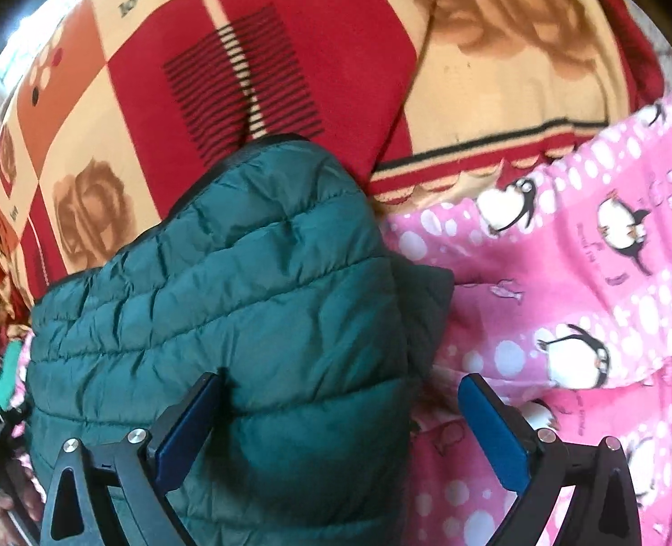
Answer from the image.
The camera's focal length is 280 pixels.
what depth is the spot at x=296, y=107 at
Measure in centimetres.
18.1 centimetres
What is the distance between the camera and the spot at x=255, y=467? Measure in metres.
0.082 metres
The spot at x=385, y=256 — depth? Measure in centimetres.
12.1 centimetres
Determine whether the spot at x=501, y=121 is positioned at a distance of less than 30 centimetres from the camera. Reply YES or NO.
YES
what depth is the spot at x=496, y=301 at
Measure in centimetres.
15.2 centimetres
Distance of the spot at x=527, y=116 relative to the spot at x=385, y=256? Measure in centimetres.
17.6 centimetres
